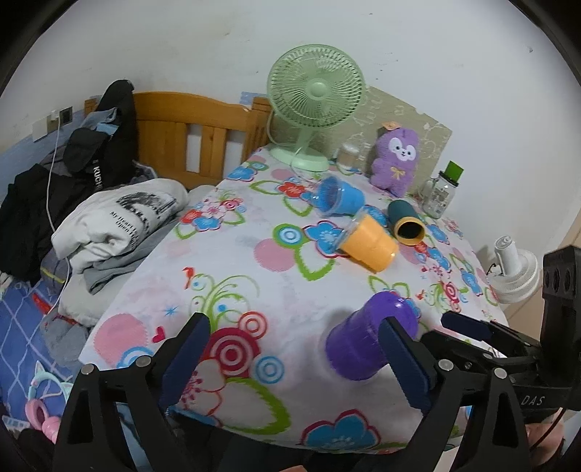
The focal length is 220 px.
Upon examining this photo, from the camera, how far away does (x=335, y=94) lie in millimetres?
389

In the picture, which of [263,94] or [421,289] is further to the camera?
[263,94]

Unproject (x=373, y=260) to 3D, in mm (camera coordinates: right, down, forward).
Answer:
(114, 11, 301)

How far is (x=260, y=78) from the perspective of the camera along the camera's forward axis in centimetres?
53.1

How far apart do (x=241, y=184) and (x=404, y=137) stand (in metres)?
0.503

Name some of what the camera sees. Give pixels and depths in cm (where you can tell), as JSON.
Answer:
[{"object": "blue cup", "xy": [337, 196], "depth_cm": 37.0}, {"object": "glass jar", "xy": [441, 191]}, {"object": "dark teal cup", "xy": [405, 219], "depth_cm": 38.4}, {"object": "purple plush toy", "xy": [395, 159], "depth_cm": 55.3}, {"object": "small clear container", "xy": [346, 154]}, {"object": "green fan", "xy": [313, 97], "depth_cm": 39.0}]

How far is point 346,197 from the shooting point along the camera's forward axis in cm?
36.9

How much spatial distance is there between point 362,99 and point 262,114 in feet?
1.015

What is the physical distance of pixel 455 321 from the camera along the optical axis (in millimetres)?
172

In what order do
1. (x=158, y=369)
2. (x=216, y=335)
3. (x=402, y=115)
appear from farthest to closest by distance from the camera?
(x=402, y=115) → (x=216, y=335) → (x=158, y=369)

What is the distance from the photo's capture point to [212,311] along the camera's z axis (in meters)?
0.213

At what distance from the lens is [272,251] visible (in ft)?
0.987

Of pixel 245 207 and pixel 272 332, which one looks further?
pixel 245 207

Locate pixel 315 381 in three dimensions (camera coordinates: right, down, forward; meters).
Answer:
(0.021, 0.121, 0.186)

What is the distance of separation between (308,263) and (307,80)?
1.258 ft

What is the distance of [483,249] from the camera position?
0.758 meters

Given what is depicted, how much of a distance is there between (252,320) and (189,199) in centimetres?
53.0

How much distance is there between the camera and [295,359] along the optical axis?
199mm
